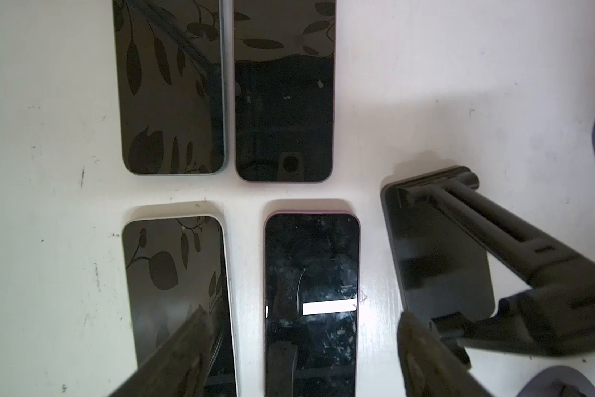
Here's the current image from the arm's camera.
Input: Robot, how far are your fingertips from the pink-edged phone (mm)? Leave out the unit.
Output: 95
